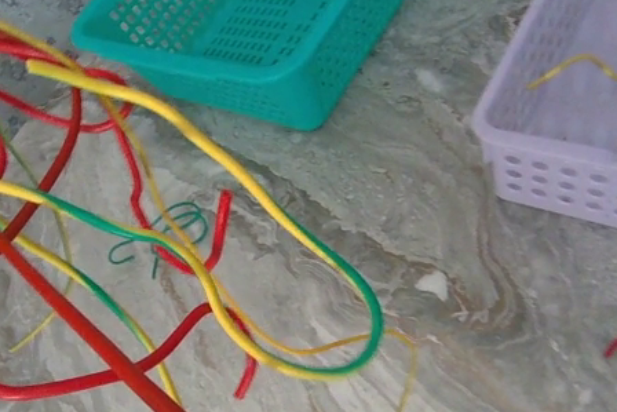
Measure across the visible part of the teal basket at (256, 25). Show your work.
Physical size ≈ 27.0 cm
Opposite edges: (73, 31), (382, 31)
Apparent size = 382 − 73 = 309 px
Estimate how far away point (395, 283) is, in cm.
36.2
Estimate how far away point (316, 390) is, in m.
0.351
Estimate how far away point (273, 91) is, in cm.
38.6
